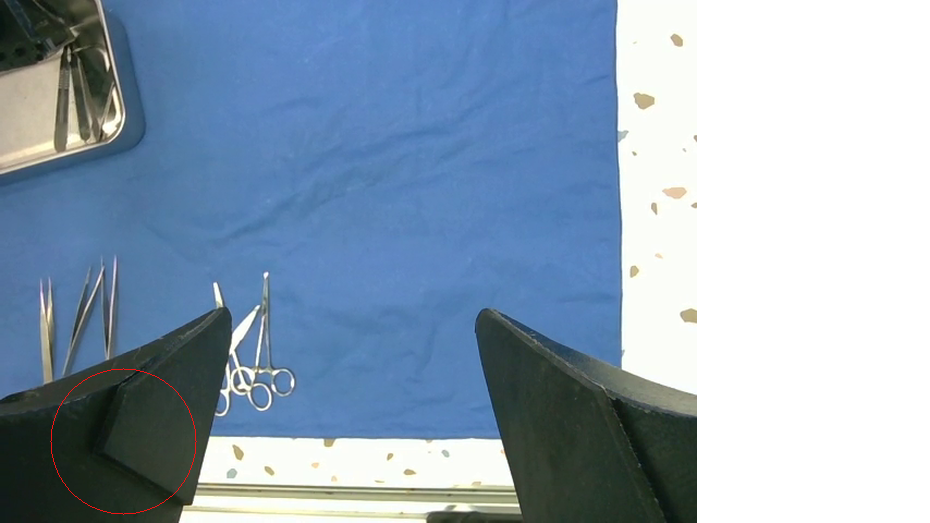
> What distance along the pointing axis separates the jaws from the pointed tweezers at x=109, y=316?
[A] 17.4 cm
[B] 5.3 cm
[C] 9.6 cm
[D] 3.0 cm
A
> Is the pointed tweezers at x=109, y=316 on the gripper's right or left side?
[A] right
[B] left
B
